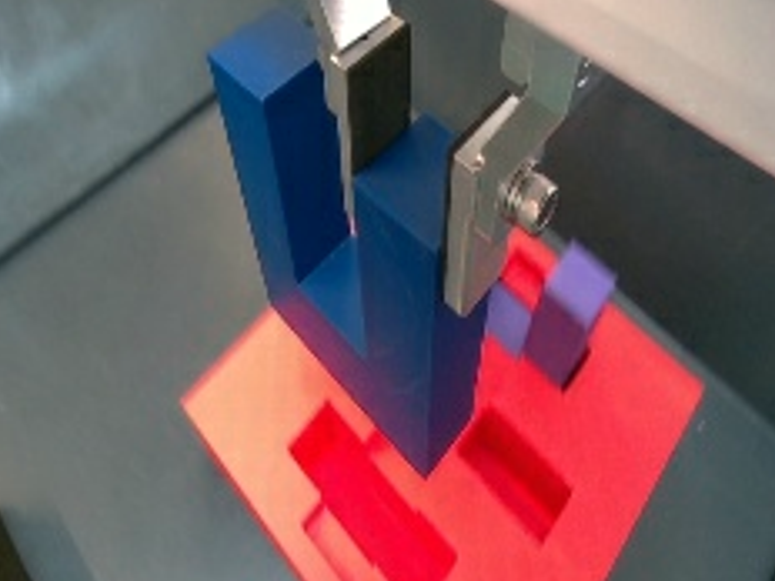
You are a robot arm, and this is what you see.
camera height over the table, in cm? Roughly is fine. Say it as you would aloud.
thirty-four centimetres
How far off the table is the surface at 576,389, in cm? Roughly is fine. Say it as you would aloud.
five centimetres
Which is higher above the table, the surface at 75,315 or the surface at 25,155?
the surface at 25,155
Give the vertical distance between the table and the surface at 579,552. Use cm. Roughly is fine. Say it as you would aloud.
five centimetres
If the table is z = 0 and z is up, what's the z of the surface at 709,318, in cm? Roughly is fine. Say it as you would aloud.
three centimetres
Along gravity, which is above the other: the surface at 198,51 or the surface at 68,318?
the surface at 198,51
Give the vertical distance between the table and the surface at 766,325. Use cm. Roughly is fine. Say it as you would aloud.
five centimetres
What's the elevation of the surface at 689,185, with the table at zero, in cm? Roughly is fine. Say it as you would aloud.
nine centimetres
